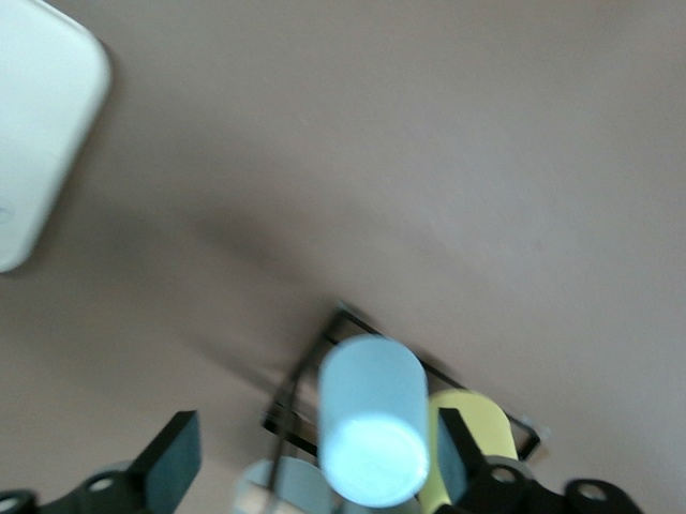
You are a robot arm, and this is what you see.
the light blue cup near 372,380 lateral position vs fingertips: 2.5 centimetres right
